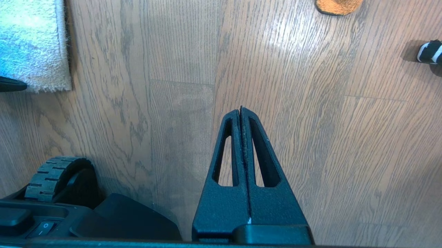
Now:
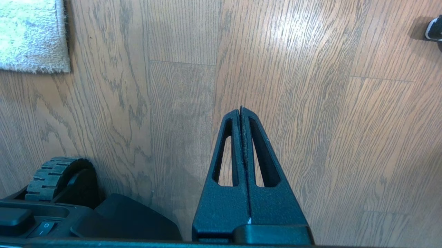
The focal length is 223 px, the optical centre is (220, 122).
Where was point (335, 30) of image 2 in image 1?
[330, 52]
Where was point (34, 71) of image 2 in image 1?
[36, 91]
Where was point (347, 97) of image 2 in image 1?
[343, 115]
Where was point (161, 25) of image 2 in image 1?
[161, 47]
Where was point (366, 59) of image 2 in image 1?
[361, 79]
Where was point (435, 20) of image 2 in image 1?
[426, 45]
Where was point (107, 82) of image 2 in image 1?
[109, 100]
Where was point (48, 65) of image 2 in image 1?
[50, 85]
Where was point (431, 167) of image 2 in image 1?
[425, 182]
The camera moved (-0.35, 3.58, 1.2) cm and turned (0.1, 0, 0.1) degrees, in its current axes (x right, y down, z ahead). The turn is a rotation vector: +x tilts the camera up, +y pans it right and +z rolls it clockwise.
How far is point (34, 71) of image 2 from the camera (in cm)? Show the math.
Match in image 1: (36, 91)
Lens distortion: small
Corrected for the turn = (36, 91) rotated by (-0.1, 0, -0.1) degrees = (36, 92)
Shift in y = 92 - 71 = 21 px
Pixels from centre = 92 - 122 = -30 px
Depth = (focal length · move down - pixels from centre · move ahead) / shift = (223 · 3.58 - (-30) · 1.2) / 21 = (798.34 - (-36)) / 21 = 834.34 / 21 = 39.7 cm
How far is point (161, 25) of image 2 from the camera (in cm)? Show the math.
Match in image 1: (161, 47)
Lens distortion: small
Corrected for the turn = (161, 47) rotated by (-0.1, 0, -0.1) degrees = (161, 48)
Shift in y = 48 - 25 = 23 px
Pixels from centre = 48 - 122 = -74 px
Depth = (focal length · move down - pixels from centre · move ahead) / shift = (223 · 3.58 - (-74) · 1.2) / 23 = (798.34 - (-88.8)) / 23 = 887.14 / 23 = 38.6 cm
